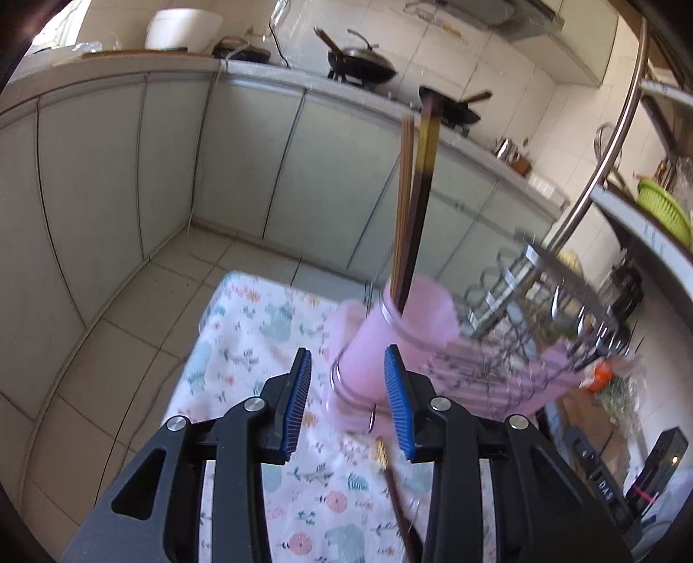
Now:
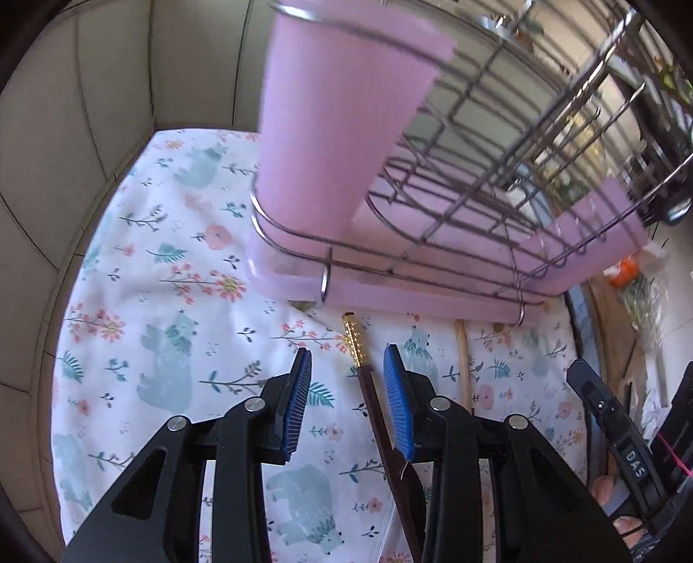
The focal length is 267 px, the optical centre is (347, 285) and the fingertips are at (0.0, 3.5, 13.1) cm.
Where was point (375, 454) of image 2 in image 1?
[392, 519]
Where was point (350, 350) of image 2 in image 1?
[380, 459]
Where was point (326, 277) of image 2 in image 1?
[372, 419]
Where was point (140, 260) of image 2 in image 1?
[240, 389]
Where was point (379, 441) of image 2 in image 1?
[395, 510]
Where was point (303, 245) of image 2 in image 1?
[360, 400]
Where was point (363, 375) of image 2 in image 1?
[387, 473]
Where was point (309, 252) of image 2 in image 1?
[363, 404]
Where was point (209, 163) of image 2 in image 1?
[284, 322]
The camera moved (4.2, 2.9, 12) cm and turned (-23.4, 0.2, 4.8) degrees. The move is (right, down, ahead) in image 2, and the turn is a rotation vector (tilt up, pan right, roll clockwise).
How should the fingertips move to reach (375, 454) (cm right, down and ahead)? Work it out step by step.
Match in image 1: (392, 519)
Lens distortion: too large to triangulate
Depth ≈ 14.6 cm
Right of the camera ≈ 1.8 cm
Down from the camera ≈ 10.9 cm
Offset = (right, down, depth) - fingertips = (1.8, 10.9, 14.6) - (0.0, 3.5, 13.1) = (1.8, 7.4, 1.5) cm
Is that point where the fingertips would close? no
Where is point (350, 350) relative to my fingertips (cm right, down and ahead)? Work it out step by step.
Match in image 1: (380, 459)
Lens distortion: too large to triangulate
Depth ≈ 17.1 cm
Right of the camera = (x - centre x) × depth / focal length = (350 - 347) × 17.1 / 267 = 0.2 cm
Down from the camera = (y - centre y) × depth / focal length = (350 - 285) × 17.1 / 267 = 4.2 cm
Offset = (right, down, depth) - fingertips = (0.2, 4.2, 17.1) - (0.0, 3.5, 13.1) = (0.2, 0.7, 4.0) cm
Is that point where the fingertips would close? no
